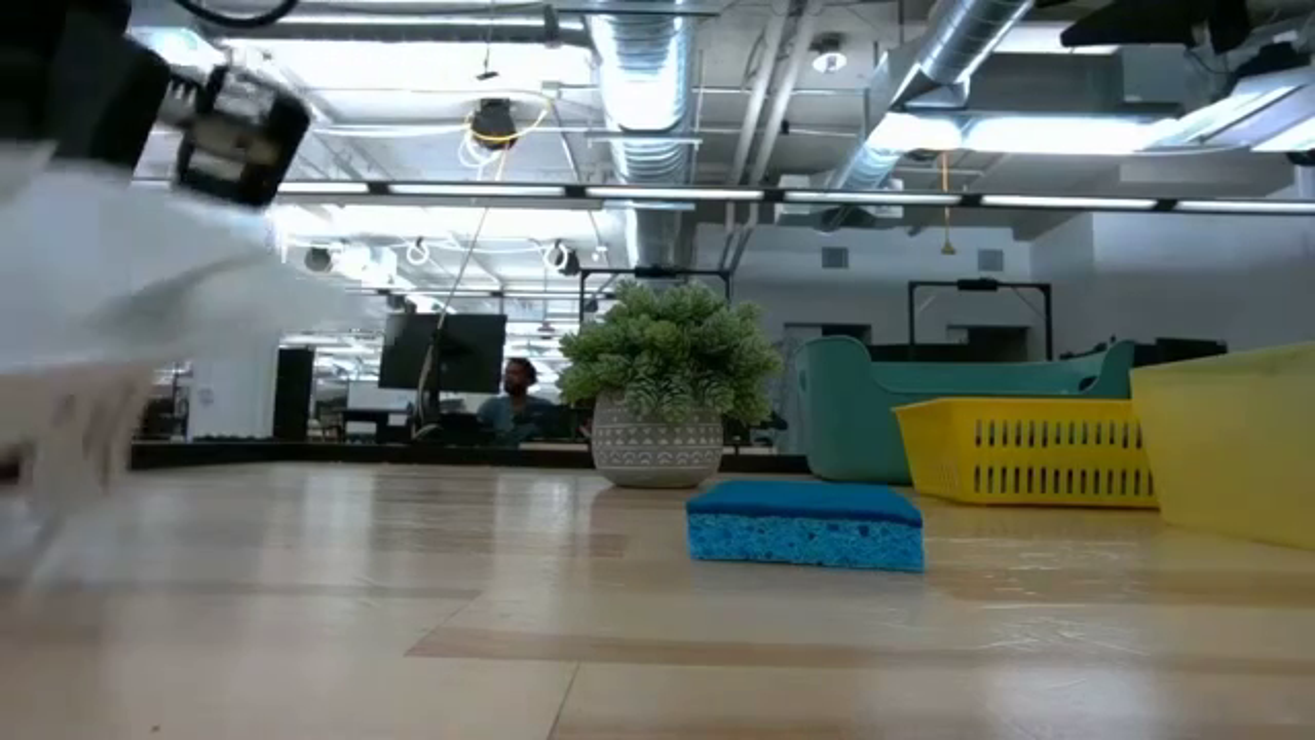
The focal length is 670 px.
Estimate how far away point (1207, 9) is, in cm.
45.2
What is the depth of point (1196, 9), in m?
0.44
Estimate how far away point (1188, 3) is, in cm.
44.2
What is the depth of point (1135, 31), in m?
0.46
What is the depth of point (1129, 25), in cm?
45.9
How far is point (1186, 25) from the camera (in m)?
0.44
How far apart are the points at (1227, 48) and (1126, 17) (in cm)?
7.3
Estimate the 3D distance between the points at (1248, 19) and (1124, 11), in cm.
7.1
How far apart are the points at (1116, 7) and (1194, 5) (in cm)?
4.4
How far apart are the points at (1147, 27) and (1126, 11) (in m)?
0.02
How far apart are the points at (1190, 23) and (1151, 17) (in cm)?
2.3
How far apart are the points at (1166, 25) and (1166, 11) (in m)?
0.01
